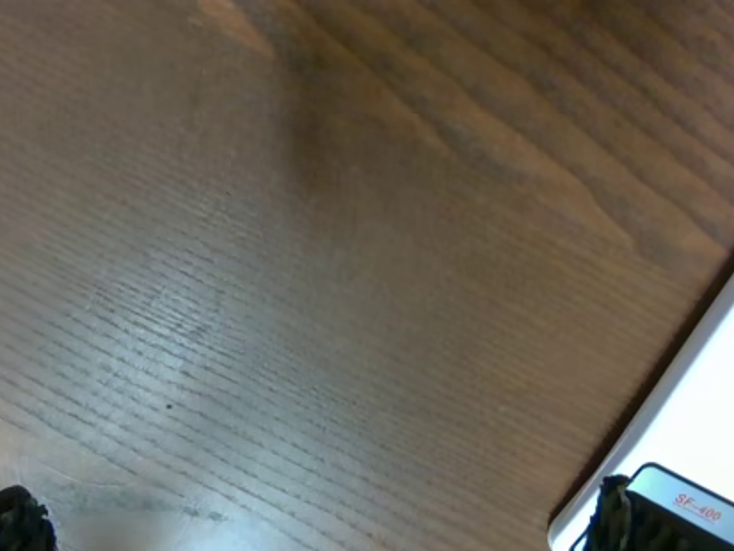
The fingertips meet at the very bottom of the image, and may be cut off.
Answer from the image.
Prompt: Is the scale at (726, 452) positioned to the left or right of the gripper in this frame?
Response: Right.

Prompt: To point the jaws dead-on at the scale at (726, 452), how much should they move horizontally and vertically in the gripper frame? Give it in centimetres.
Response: Right: 16.3 centimetres, then down: 7.6 centimetres.

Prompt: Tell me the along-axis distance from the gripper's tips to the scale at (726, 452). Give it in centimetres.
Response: About 11.3 centimetres.

